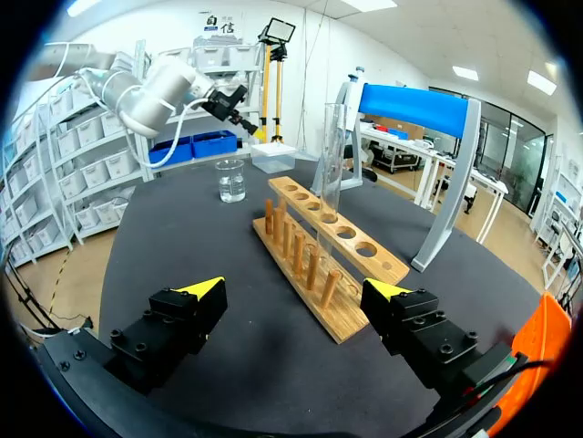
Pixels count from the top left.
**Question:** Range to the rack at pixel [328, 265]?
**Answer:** I'd estimate 24.0 cm.

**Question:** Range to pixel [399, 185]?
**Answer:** I'd estimate 211.1 cm.

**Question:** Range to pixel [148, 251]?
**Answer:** I'd estimate 26.4 cm.

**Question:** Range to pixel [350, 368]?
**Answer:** I'd estimate 14.0 cm.

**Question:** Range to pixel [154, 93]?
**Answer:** I'd estimate 22.8 cm.

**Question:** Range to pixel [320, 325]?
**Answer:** I'd estimate 18.7 cm.

